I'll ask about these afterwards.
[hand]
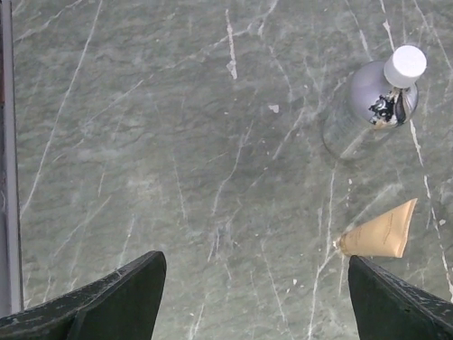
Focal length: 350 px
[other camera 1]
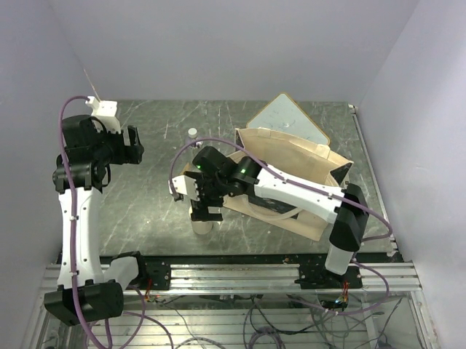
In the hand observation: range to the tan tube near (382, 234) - 325 mm
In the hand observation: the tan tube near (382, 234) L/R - right
